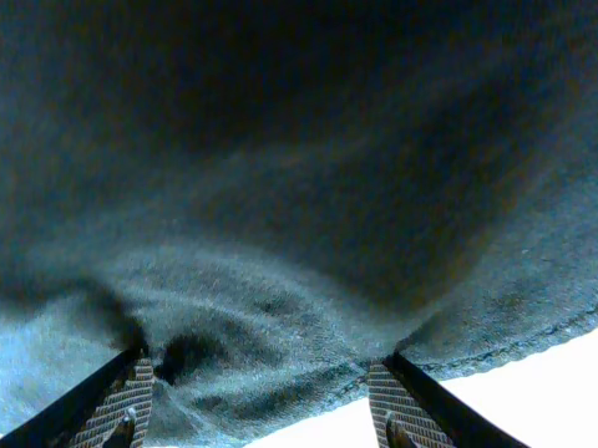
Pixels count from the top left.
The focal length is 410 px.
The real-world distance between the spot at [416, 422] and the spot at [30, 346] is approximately 10.2 cm.
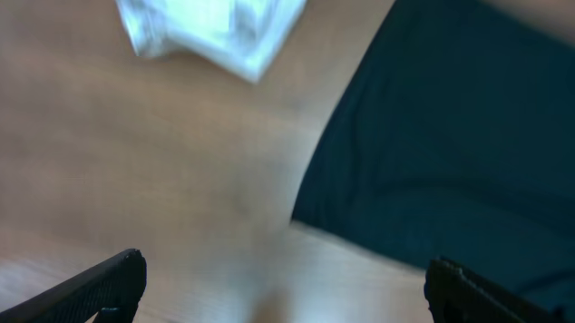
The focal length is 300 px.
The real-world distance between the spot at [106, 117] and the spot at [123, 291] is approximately 44.2 cm.
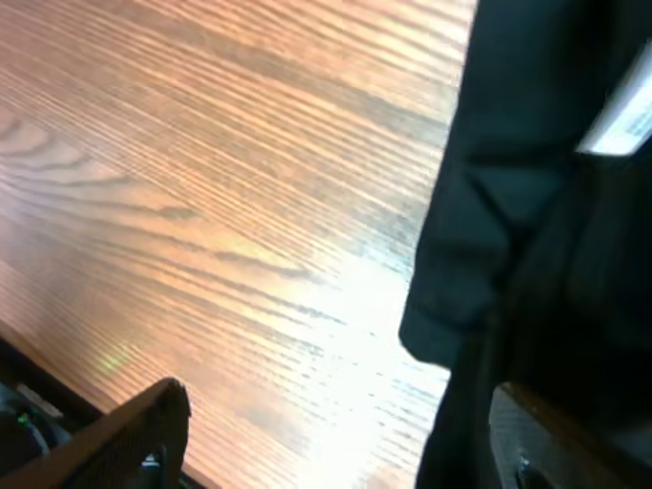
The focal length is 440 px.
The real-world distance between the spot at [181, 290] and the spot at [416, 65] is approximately 18.5 cm.
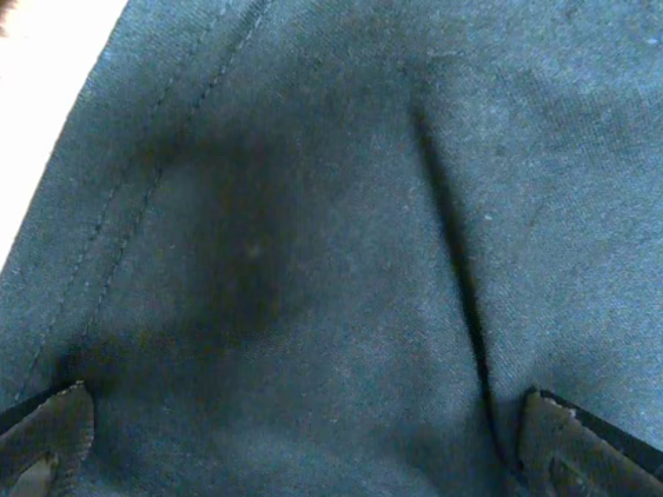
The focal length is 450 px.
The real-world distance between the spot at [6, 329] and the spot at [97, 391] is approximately 2.5 cm.
